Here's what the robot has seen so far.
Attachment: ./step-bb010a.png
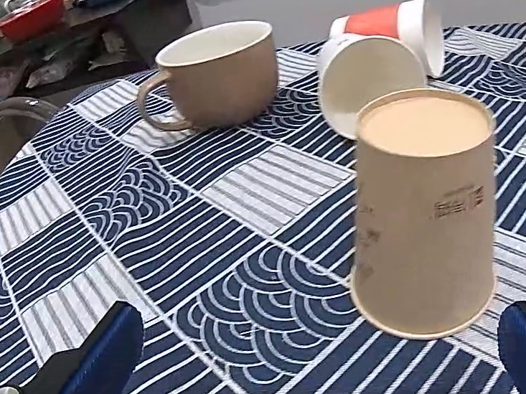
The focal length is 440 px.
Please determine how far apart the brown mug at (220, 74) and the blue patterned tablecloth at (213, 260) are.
14.9 centimetres
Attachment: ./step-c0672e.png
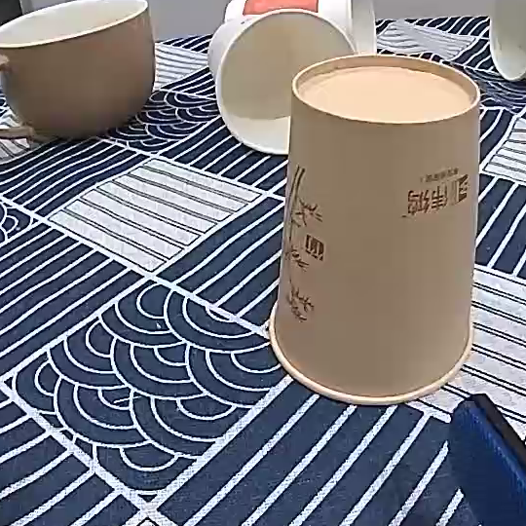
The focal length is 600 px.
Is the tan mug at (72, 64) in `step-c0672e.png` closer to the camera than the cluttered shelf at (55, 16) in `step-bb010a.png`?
yes
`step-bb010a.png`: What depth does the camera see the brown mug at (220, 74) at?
31.9 centimetres
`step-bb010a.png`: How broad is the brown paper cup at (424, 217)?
5.4 centimetres
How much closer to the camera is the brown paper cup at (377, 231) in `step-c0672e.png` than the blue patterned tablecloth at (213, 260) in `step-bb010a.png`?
9.1 centimetres
